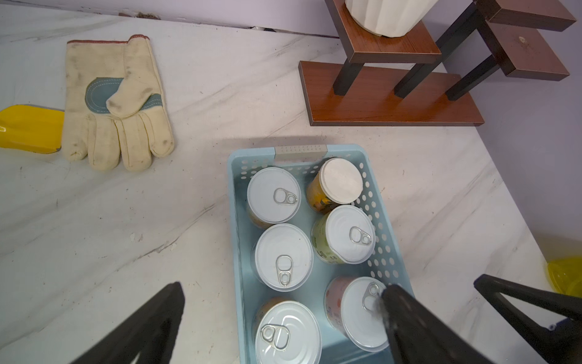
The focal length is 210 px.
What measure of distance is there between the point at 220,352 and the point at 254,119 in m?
0.339

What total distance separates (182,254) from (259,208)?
12.8 cm

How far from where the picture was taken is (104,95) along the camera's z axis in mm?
324

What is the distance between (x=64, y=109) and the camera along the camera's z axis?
312 mm

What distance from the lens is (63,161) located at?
28.9cm

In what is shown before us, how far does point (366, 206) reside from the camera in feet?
1.064

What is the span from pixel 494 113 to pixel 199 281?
76.3 centimetres

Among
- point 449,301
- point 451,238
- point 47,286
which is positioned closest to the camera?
point 47,286

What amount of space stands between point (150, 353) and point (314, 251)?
273 mm

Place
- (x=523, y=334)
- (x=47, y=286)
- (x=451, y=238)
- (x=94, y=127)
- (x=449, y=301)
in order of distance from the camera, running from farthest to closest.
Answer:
(x=451, y=238)
(x=449, y=301)
(x=94, y=127)
(x=47, y=286)
(x=523, y=334)

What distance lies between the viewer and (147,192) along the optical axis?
0.303 meters

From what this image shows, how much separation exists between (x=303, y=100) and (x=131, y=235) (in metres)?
0.372

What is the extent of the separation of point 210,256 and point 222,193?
90mm

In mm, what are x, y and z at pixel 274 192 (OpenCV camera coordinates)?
(-24, 13, 285)

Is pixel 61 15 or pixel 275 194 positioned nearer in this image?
pixel 275 194

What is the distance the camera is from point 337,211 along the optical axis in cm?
30.0

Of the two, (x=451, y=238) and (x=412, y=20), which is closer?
(x=412, y=20)

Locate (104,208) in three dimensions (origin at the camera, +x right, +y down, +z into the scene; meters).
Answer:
(-0.262, 0.035, 0.283)

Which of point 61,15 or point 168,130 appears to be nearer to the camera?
point 168,130

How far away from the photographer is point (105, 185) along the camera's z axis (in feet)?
0.959

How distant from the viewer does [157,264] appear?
0.276 m

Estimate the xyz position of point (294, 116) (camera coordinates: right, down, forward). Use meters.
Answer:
(0.006, -0.125, 0.417)

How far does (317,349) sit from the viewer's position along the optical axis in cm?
23.6
